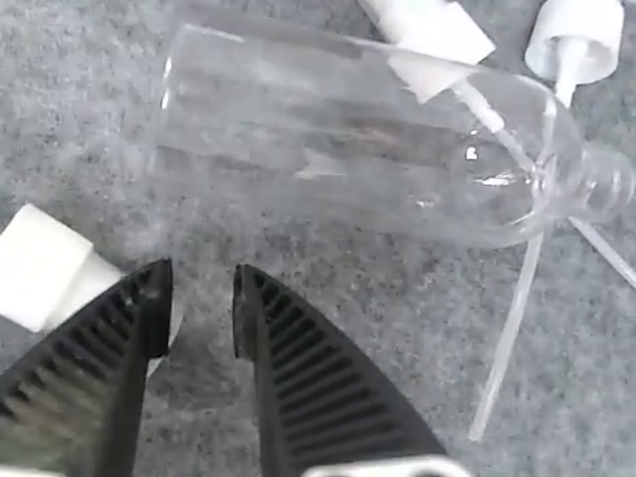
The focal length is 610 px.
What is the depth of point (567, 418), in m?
0.161
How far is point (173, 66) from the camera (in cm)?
15.5
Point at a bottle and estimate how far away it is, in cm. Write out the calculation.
Pixel: (382, 138)
Endpoints: (379, 229), (414, 54)
Size in pixels = √((414 − 379)² + (229 − 54)²) = 178 px
True size ≈ 4.7 cm
Distance = focal length × true size / size in pixels = 610 × 4.7 / 178 = 16.1 cm
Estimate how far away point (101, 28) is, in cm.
15.3
